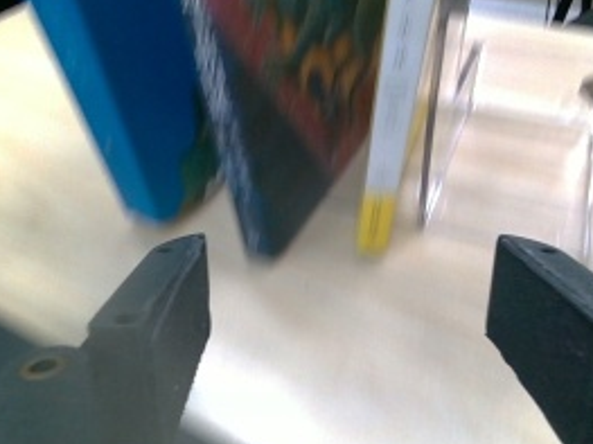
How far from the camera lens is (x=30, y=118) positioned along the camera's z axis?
36.1 centimetres

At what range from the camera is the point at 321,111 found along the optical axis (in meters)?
0.246

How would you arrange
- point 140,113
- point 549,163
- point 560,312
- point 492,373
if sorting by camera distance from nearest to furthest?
point 560,312 < point 492,373 < point 140,113 < point 549,163

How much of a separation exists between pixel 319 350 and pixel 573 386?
0.142 meters

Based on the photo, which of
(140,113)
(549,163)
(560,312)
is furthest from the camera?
(549,163)

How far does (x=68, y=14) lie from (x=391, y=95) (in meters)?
0.127

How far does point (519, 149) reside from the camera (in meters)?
0.291

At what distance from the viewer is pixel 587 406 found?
7.0 centimetres

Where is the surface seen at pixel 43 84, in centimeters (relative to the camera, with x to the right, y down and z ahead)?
(-20.0, -10.9, 39.5)

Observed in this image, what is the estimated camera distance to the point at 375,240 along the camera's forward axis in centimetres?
23.3

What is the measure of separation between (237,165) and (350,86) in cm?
10.1

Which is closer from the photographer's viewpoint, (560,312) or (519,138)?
(560,312)

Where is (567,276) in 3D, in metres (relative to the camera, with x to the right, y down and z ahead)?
(0.045, 0.009, 0.080)

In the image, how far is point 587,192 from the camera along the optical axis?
26.1 cm

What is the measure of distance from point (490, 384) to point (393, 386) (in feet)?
0.126

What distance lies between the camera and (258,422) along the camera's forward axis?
0.189 metres

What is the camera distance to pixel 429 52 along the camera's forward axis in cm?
17.4

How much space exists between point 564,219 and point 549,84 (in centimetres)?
13.5

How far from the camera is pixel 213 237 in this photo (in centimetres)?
26.0

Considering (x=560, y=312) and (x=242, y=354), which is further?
(x=242, y=354)

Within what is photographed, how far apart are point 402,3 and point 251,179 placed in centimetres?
8.9

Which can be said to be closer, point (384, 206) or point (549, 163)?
point (384, 206)

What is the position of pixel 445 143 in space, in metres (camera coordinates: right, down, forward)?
(0.091, -0.048, 0.298)
